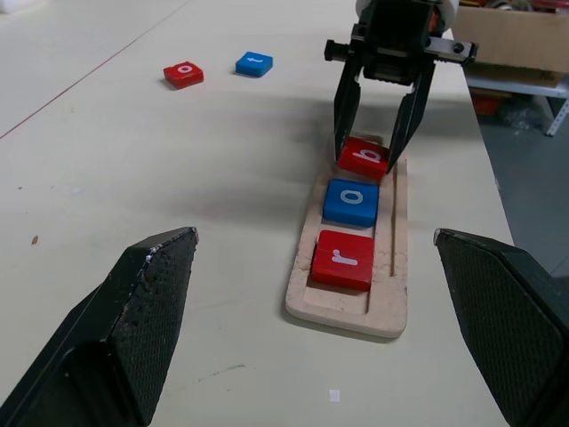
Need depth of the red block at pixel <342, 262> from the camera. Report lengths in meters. 0.20 m
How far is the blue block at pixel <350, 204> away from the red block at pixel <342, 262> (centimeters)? 5 cm
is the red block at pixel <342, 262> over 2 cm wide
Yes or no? yes
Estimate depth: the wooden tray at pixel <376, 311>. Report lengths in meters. 0.19 m
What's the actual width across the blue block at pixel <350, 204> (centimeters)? 3 cm
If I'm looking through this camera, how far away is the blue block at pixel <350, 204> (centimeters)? 23 cm
